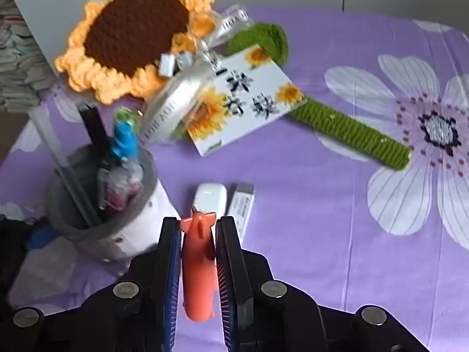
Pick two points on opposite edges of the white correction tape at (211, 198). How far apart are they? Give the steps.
True size ≈ 2.6 cm
Opposite edges: (194, 194), (226, 202)
Size in pixels = √((226 − 194)² + (202 − 194)²) = 33 px
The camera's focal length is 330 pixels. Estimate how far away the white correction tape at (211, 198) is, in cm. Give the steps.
Depth = focal length × true size ÷ size in pixels = 330 × 2.6 ÷ 33 = 26.0 cm
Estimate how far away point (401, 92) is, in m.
0.302
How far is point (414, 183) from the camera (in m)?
0.239
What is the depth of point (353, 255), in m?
0.217
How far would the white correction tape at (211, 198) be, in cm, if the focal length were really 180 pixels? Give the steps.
Depth = focal length × true size ÷ size in pixels = 180 × 2.6 ÷ 33 = 14.2 cm
